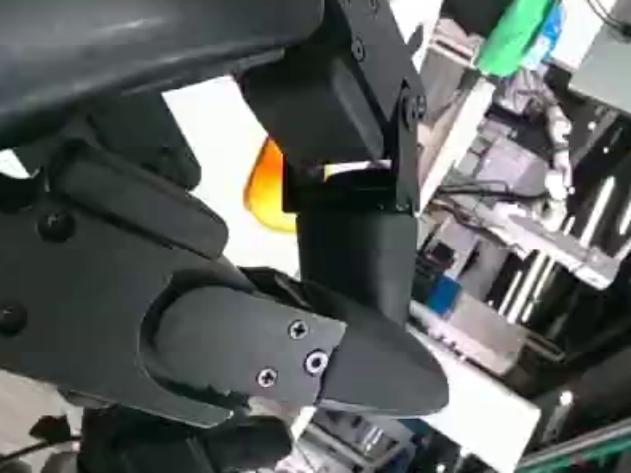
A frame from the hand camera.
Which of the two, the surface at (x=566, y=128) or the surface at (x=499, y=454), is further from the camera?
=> surface at (x=499, y=454)
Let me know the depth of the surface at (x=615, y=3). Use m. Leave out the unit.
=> 1.46
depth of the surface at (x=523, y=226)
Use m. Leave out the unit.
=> 2.72
